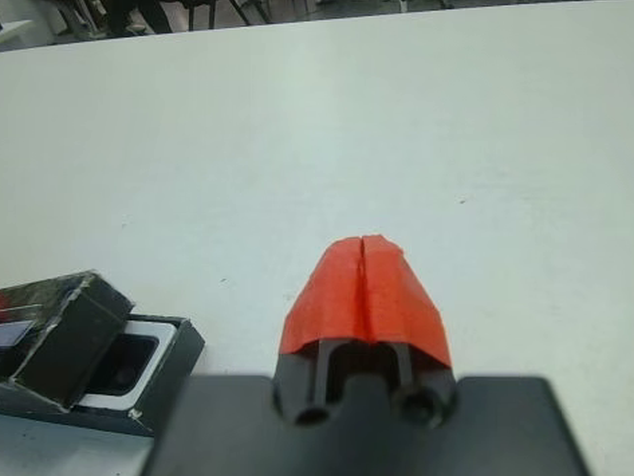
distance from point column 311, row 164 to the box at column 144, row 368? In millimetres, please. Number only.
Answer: 189
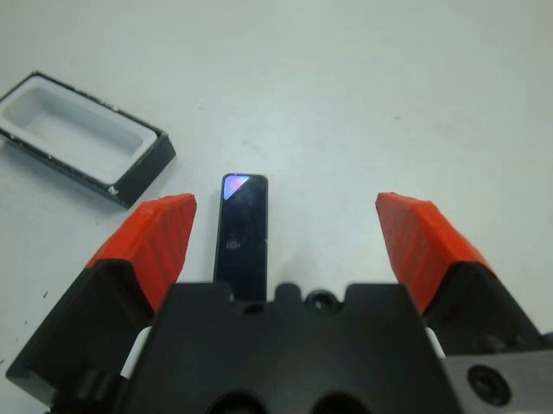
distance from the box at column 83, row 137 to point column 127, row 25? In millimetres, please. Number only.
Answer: 118
